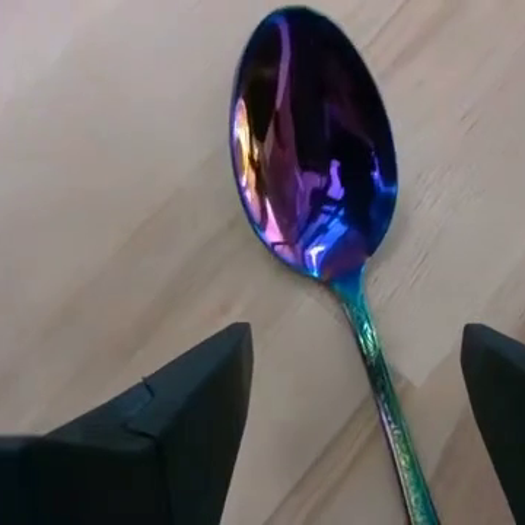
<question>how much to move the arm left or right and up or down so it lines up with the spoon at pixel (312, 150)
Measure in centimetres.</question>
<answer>left 1.2cm, up 4.3cm</answer>
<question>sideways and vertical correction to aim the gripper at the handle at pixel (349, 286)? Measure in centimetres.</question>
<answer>left 0.3cm, up 0.6cm</answer>
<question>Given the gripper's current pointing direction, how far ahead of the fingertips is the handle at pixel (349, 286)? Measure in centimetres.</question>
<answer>2.3cm</answer>
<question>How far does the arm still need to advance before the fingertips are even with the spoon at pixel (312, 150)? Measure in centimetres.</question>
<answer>1.9cm</answer>
